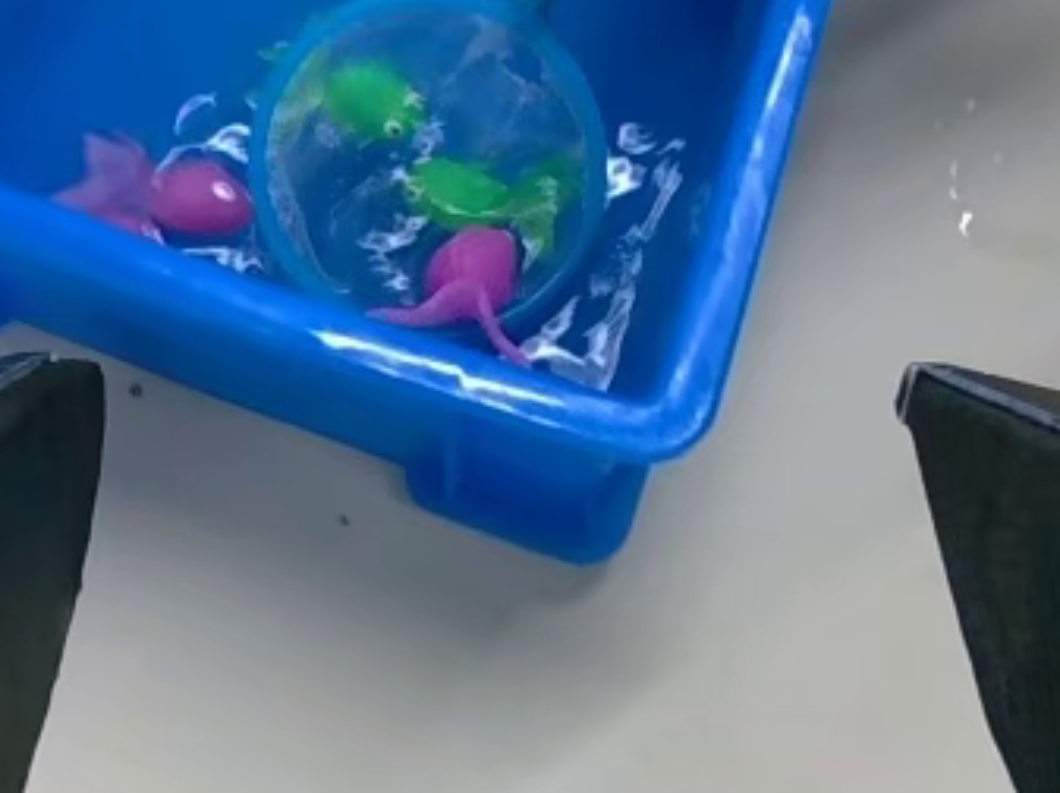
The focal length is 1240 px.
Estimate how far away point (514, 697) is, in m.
0.237
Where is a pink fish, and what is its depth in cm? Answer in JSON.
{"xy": [470, 275], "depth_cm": 23.9}
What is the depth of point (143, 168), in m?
0.259
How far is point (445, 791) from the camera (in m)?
0.230
